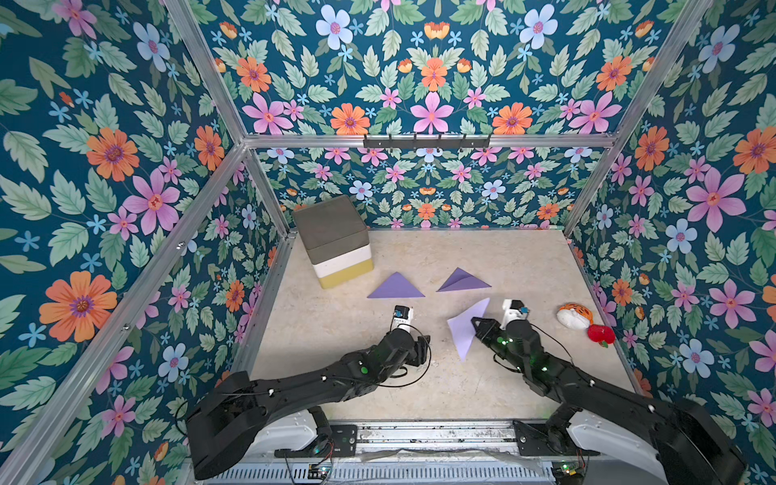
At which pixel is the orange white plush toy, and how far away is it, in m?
(573, 315), 0.907 m
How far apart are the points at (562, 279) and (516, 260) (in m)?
0.17
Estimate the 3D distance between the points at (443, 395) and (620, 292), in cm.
66.6
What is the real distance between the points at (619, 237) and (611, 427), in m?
0.63
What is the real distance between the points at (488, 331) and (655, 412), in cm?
33.8
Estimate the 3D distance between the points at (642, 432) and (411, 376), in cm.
54.2
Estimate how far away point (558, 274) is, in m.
1.09
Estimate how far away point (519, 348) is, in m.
0.65
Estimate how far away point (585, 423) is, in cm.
61.5
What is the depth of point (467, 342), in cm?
80.7
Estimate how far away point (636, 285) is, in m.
0.90
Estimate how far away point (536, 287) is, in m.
1.06
